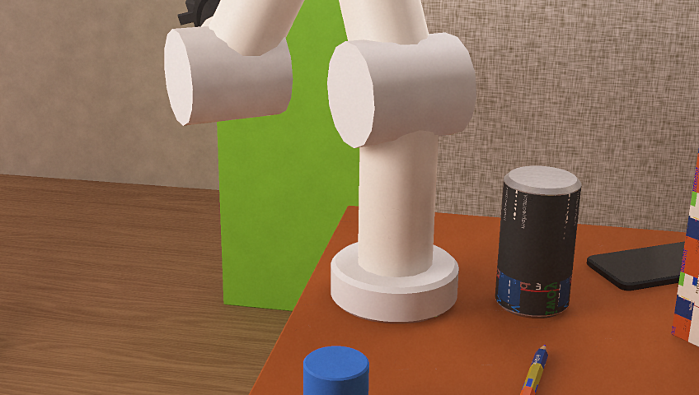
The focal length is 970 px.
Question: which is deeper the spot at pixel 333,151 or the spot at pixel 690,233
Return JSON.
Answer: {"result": "spot at pixel 333,151"}

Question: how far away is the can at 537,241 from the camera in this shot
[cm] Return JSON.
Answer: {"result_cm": 81.9}

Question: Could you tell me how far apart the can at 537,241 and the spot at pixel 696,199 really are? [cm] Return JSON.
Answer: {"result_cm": 13.2}

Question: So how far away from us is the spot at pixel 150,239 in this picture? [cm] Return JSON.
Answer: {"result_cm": 289.0}

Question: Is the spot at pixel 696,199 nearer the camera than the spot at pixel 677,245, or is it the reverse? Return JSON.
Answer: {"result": "spot at pixel 696,199"}

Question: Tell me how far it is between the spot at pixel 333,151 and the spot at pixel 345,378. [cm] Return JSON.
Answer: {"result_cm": 166.5}

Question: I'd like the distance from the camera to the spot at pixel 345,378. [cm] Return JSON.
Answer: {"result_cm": 64.7}

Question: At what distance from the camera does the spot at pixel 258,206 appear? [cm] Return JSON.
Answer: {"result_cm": 238.2}

